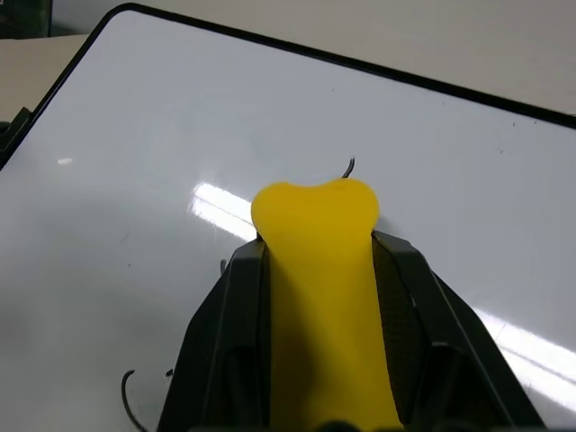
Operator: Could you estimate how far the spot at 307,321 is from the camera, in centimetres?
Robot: approx. 9.0cm
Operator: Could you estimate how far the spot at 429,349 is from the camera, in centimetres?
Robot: approx. 6.2cm
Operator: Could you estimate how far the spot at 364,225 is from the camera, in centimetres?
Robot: approx. 10.0cm
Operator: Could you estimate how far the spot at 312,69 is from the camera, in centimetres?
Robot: approx. 14.9cm
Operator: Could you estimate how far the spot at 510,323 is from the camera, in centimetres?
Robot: approx. 10.3cm
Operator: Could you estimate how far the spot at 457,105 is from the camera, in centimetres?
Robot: approx. 13.4cm
